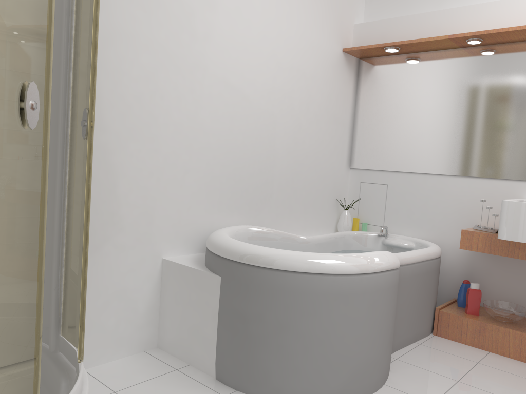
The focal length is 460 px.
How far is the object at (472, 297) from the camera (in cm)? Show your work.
Opposite edges: (475, 283), (472, 314)
True span ≈ 20.3 cm
Span in the image = √((475 − 472)² + (314 − 283)²) = 31 px
Distance from the camera = focal length × true span ÷ span in the image = 460 × 20.3 ÷ 31 = 301.2 cm
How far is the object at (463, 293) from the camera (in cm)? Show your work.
Opposite edges: (466, 279), (460, 307)
True span ≈ 18.7 cm
Span in the image = √((466 − 460)² + (307 − 279)²) = 29 px
Distance from the camera = focal length × true span ÷ span in the image = 460 × 18.7 ÷ 29 = 296.6 cm
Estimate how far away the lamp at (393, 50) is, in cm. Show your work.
Opposite edges: (384, 49), (399, 49)
True span ≈ 11.2 cm
Span in the image = 399 − 384 = 15 px
Distance from the camera = focal length × true span ÷ span in the image = 460 × 11.2 ÷ 15 = 343.5 cm
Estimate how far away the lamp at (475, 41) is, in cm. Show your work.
Opposite edges: (466, 42), (482, 40)
True span ≈ 10.3 cm
Span in the image = √((482 − 466)² + (42 − 40)²) = 16 px
Distance from the camera = focal length × true span ÷ span in the image = 460 × 10.3 ÷ 16 = 296.1 cm
